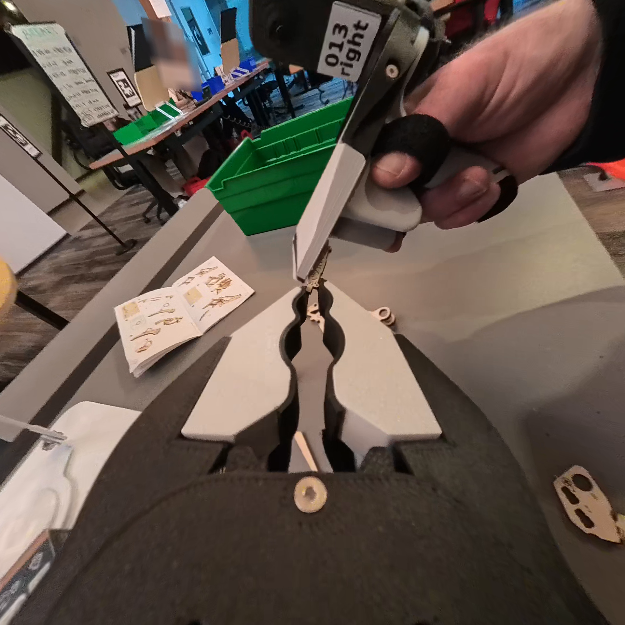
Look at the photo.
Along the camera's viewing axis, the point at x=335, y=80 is 4.021 m out.
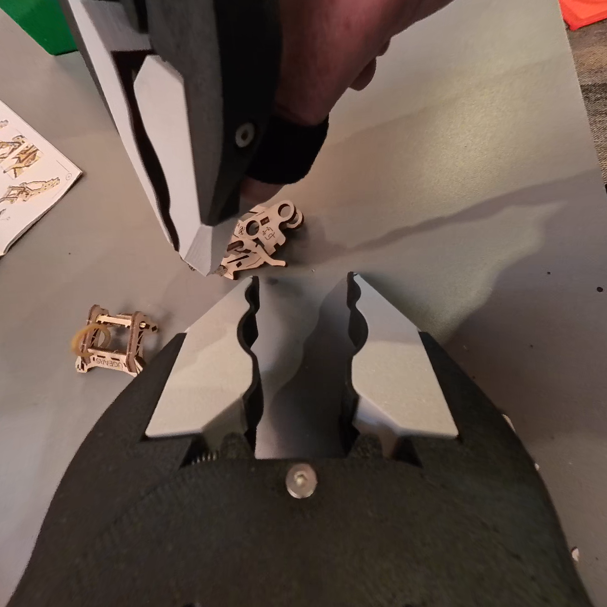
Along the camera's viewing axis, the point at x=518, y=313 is 0.135 m out.
